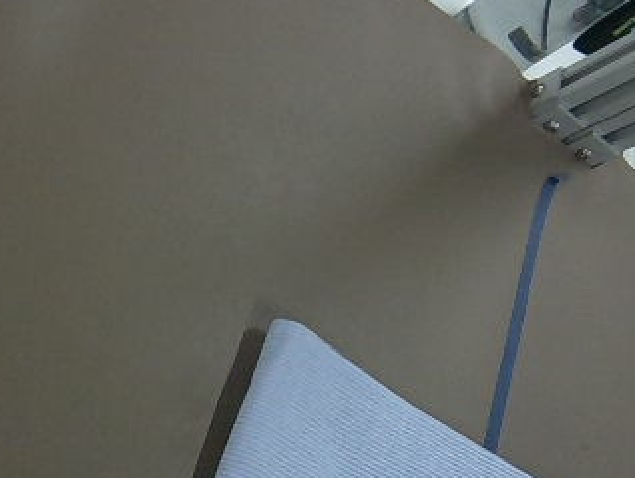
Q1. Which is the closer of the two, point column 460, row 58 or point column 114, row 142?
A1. point column 114, row 142

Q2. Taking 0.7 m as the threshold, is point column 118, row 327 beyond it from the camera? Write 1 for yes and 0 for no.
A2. 0

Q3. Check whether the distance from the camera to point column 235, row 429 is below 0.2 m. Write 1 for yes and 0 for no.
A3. 0

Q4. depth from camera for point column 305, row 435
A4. 0.442 m

